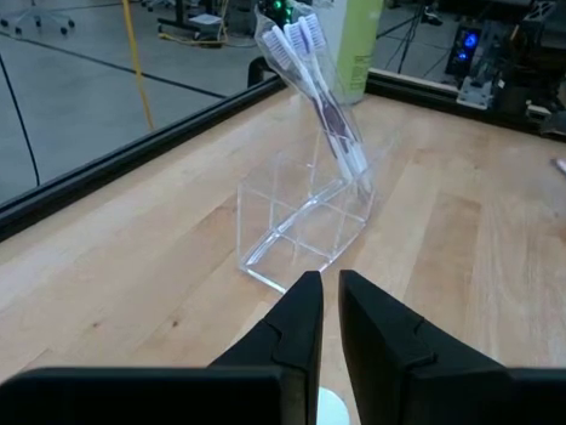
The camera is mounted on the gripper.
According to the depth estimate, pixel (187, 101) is 9.6 feet from the camera.
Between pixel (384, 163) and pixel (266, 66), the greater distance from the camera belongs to pixel (266, 66).
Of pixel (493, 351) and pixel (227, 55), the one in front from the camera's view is pixel (493, 351).
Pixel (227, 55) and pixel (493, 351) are 13.5 feet apart.
